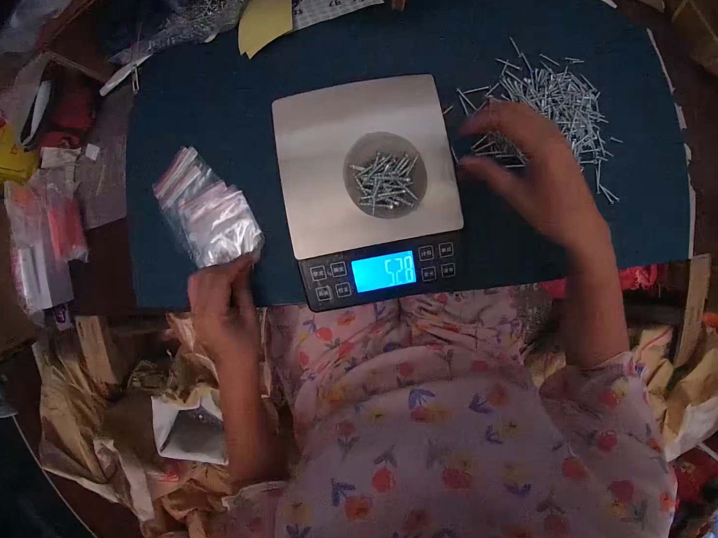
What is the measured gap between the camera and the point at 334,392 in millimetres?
343

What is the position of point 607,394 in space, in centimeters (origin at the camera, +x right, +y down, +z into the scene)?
(23.4, 12.3, 19.4)

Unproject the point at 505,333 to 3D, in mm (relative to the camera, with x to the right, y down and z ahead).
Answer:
(190, 87, 354)

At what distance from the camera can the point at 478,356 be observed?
1.102 feet

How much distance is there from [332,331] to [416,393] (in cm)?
13.9

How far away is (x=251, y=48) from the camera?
26.2cm

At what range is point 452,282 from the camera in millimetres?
295

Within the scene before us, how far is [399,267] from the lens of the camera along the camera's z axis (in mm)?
291

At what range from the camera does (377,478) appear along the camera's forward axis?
206 mm

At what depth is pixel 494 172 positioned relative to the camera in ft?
0.67

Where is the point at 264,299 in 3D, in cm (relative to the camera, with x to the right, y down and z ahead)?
(-10.6, 3.4, 32.3)

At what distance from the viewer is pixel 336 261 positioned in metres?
0.29

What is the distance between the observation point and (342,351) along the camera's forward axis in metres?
0.38
